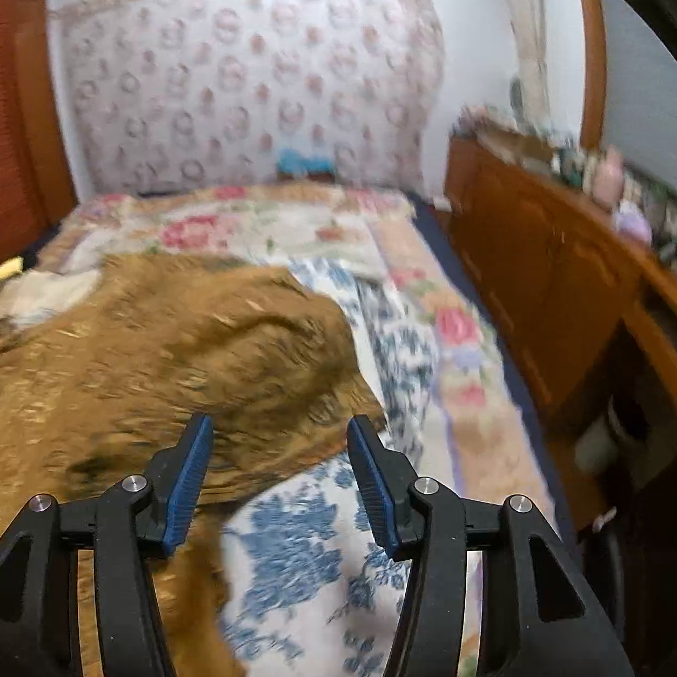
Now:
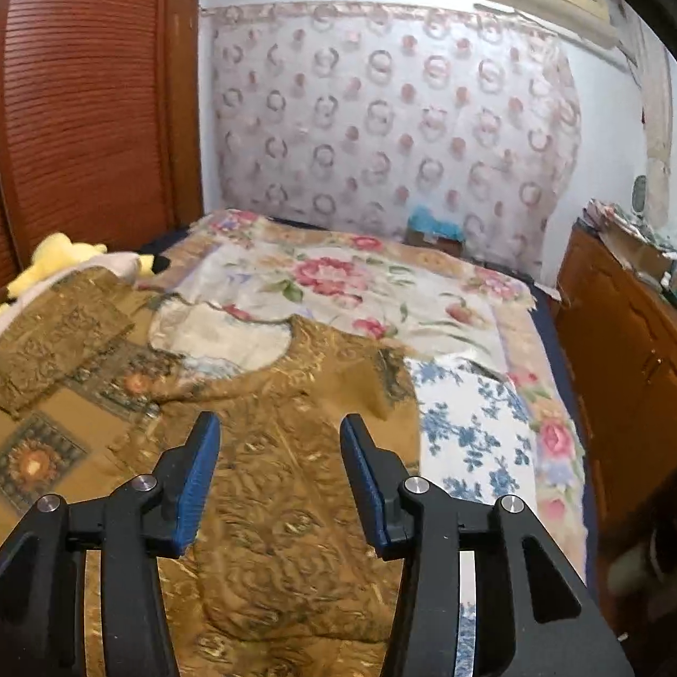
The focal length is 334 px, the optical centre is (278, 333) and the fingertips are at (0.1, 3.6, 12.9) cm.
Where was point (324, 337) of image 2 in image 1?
[133, 265]
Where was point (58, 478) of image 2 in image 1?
out of view
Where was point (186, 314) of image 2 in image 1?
[20, 285]
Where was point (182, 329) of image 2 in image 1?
[17, 298]
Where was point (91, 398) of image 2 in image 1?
out of view
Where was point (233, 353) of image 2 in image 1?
[51, 301]
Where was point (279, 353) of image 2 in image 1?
[89, 289]
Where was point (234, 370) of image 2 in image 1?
[48, 314]
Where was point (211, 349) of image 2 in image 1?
[35, 304]
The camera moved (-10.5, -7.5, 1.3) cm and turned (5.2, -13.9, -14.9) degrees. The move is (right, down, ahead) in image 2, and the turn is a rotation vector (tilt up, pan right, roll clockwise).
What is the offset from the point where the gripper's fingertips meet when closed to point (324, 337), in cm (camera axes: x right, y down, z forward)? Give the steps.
Same point in image 1: (133, 265)
Lens distortion: too large to triangulate
Depth ~ 34.2 cm
Right of the camera = (x - centre x) * depth / focal length = (324 - 278) * 34.2 / 334 = 4.7 cm
Down from the camera = (y - centre y) * depth / focal length = (337 - 333) * 34.2 / 334 = 0.4 cm
From the fingertips = (right, down, depth) - fingertips = (4.7, 0.4, 34.2) - (0.1, 3.6, 12.9) = (4.6, -3.2, 21.3) cm
If I closed now, would that point be between the fingertips? no
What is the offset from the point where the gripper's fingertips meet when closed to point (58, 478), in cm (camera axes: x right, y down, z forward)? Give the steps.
Same point in image 1: out of view, so can't triangulate
Depth ~ 20.3 cm
Right of the camera ~ -17.4 cm
Down from the camera ~ 11.5 cm
From the fingertips = (right, down, depth) - fingertips = (-17.4, 11.5, 20.3) - (0.1, 3.6, 12.9) = (-17.5, 7.9, 7.4) cm
If I closed now, would that point be between the fingertips? no
